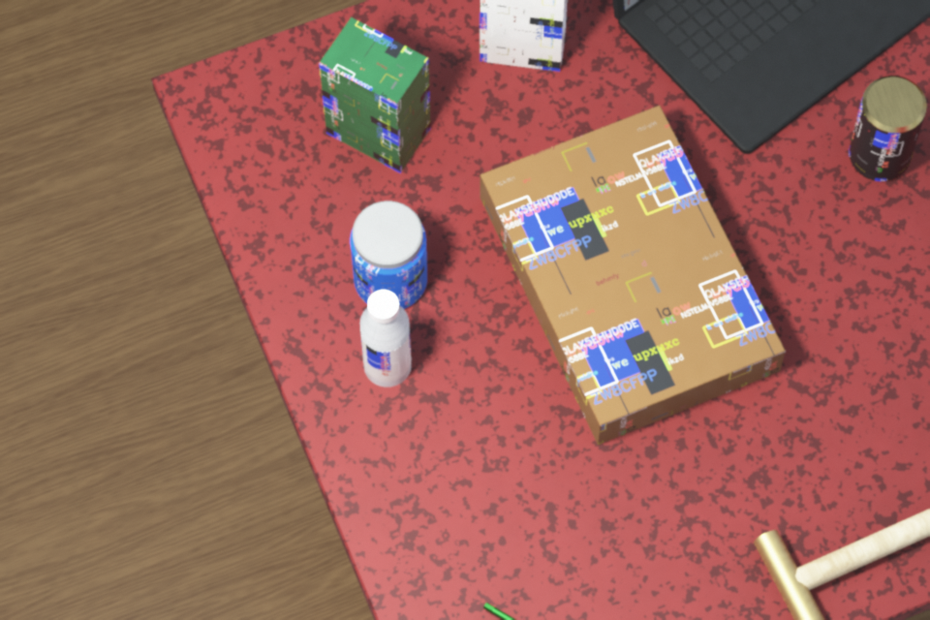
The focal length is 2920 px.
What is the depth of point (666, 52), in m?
3.13
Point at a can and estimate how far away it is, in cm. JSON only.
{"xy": [887, 128], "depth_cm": 297.1}
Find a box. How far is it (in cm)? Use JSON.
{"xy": [630, 274], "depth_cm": 297.8}
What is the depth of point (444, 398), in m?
2.98
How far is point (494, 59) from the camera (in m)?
3.13
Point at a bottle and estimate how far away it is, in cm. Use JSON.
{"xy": [386, 340], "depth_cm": 288.4}
